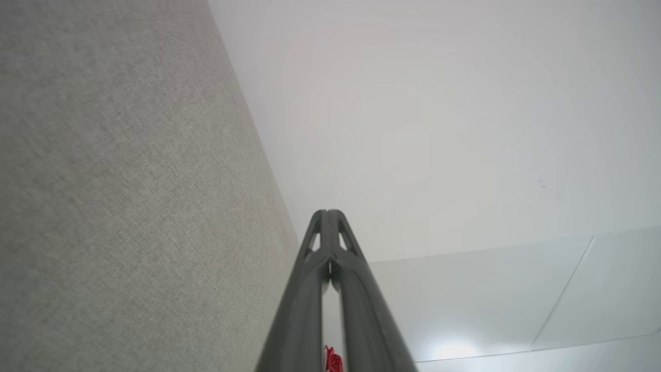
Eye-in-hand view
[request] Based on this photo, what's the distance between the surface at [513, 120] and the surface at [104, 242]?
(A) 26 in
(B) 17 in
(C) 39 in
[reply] (A) 26 in
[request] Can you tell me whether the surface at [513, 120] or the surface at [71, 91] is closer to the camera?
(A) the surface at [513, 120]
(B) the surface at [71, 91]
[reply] (B) the surface at [71, 91]
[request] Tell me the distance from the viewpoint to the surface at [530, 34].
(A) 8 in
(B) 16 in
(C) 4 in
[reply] (B) 16 in
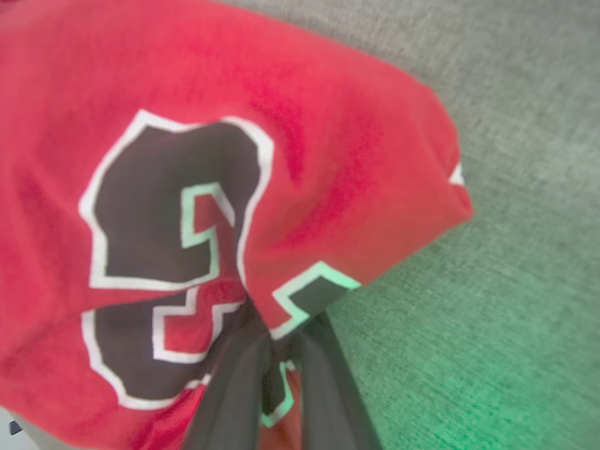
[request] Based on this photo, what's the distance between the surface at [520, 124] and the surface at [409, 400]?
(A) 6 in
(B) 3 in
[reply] (B) 3 in
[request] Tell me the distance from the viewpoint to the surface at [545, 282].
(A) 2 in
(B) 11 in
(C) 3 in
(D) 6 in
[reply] (C) 3 in
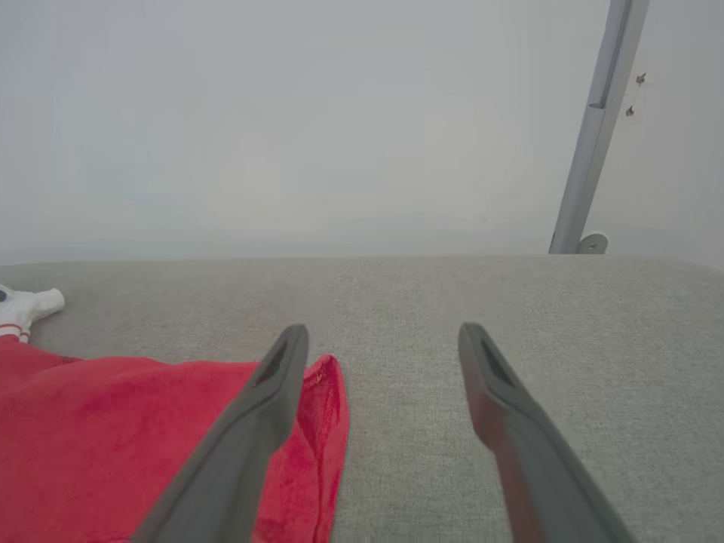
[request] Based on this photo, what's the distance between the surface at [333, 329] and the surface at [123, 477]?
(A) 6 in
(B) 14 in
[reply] (A) 6 in
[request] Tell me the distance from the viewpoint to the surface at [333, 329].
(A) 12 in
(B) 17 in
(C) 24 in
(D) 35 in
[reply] (A) 12 in
